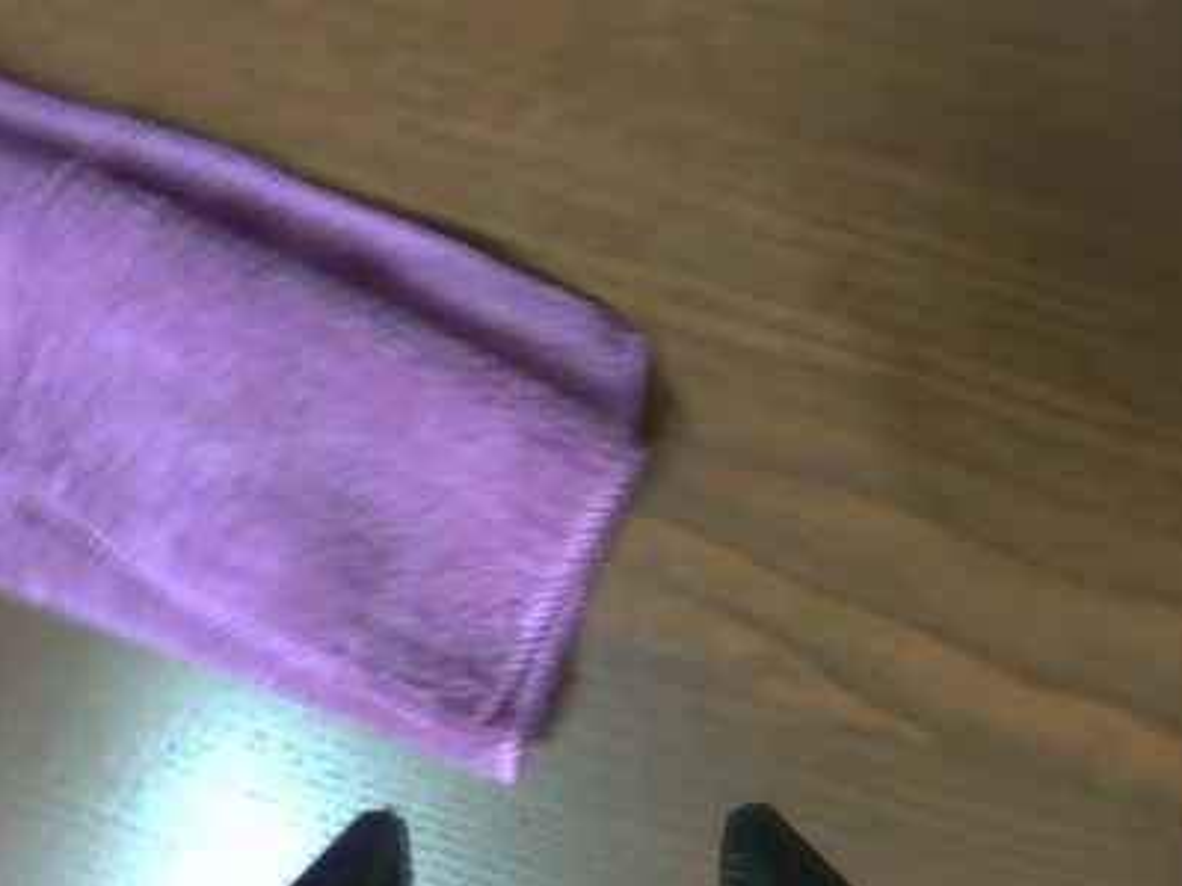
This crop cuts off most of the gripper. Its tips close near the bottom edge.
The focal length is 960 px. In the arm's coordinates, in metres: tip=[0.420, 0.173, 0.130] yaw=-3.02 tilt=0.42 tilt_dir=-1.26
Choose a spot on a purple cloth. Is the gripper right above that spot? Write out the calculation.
Purple cloth: pixel (34, 339)
Going straight down, the gripper lands at: (603, 663)
Error right in the picture: about -0.146 m
Error up in the picture: about 0.080 m
Picture right, in the arm's axes = (cos(yaw), sin(yaw)) = (cos(-3.02), sin(-3.02)) = (-0.993, -0.121)
Picture up, in the arm's axes = (-sin(yaw), cos(yaw)) = (0.121, -0.993)
Move = error right * picture right + error up * picture up = -0.146 * (-0.993, -0.121) + 0.080 * (0.121, -0.993) = (0.155, -0.062) m
Target = tip + move = (0.420, 0.173) + (0.155, -0.062) = (0.575, 0.111) m
Length of the move = sqrt(0.155^2 + (-0.062)^2) = 0.167 m
Lined up (within 0.02 m)? 0.167 >= 0.02, so no
